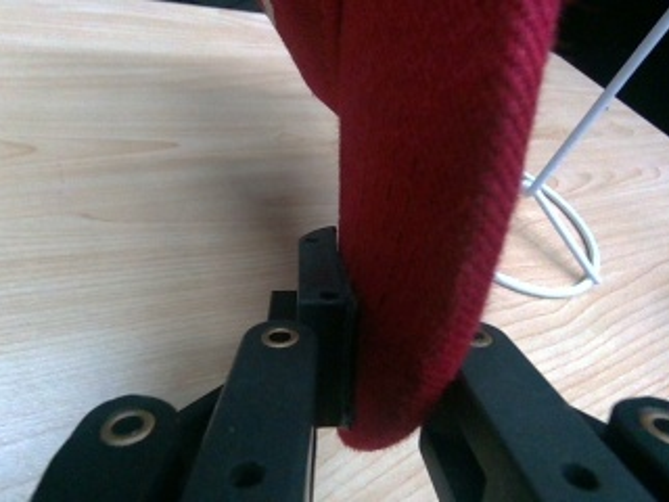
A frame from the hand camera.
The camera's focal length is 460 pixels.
Query: Is the camera more than 3 centimeters away from the spot at pixel 362,268? Reply YES or NO.
Result: YES
Query: The spot at pixel 11,206 — depth? [centimeters]
Result: 19
Query: camera to the spot at pixel 97,270 distance pls
[centimeters]
Result: 18
Query: For this image, determine the depth of the spot at pixel 421,162. [centimeters]
Result: 6
Query: I'd like the distance from the camera to the spot at pixel 208,32. [centimeters]
Result: 36
Query: Okay, the spot at pixel 151,249 versus the spot at pixel 28,59: which one's closer to the camera?
Result: spot at pixel 151,249
Query: Taking depth into account, what's the distance between the spot at pixel 362,268 and the spot at pixel 151,249? [centimeters]
Result: 15
Query: I need the actual distance from the spot at pixel 11,206 to the spot at pixel 208,32, not the on-screen one. [centimeters]
Result: 23
